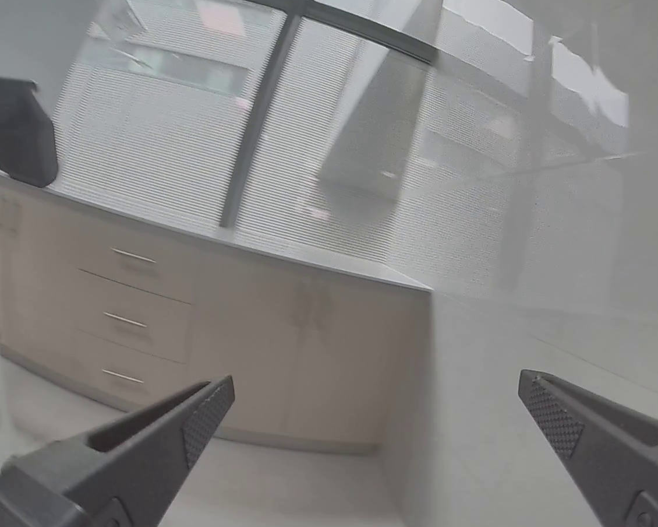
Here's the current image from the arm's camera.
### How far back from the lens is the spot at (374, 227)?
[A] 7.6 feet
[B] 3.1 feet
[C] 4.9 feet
C

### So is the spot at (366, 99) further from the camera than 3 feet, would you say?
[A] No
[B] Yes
B

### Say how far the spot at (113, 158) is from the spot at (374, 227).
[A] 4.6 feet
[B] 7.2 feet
A

